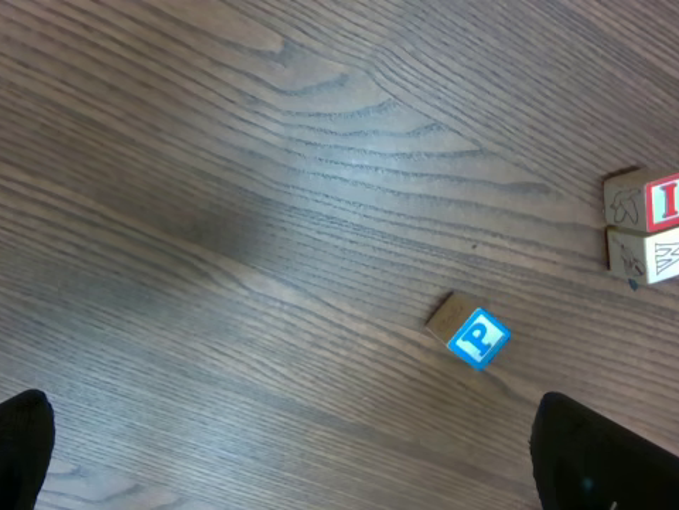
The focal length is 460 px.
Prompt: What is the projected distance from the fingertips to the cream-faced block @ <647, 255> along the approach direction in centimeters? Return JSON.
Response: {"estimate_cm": 17.6}

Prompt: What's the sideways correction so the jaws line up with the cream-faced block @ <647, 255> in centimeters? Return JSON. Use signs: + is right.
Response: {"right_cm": 21.7}

